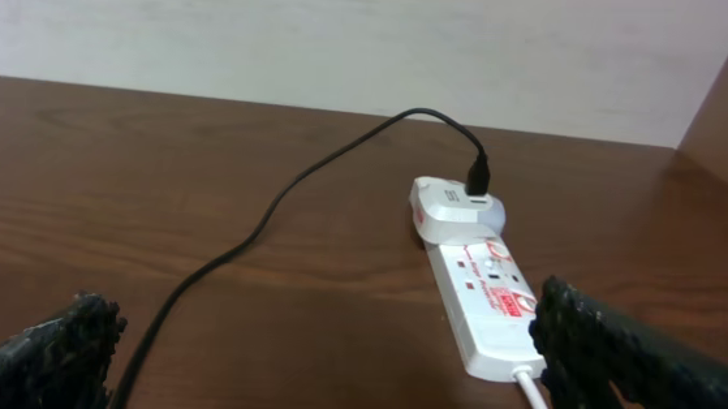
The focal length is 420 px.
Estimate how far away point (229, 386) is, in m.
0.256
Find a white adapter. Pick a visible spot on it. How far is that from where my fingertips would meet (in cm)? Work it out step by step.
Where the fingertips would meet: at (311, 327), depth ~ 9.5 cm
White adapter: at (460, 220), depth ~ 33.7 cm
Ahead = object depth - fingertip depth = 33.7 - 9.5 = 24.2 cm
Right of the fingertips ~ 11.8 cm
Down from the fingertips ~ 0.4 cm
Distance = sqrt(ahead**2 + right**2 + down**2) = sqrt(24.2**2 + 11.8**2 + 0.4**2) = 26.9 cm
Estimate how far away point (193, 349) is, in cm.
27.5
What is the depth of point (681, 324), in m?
0.336
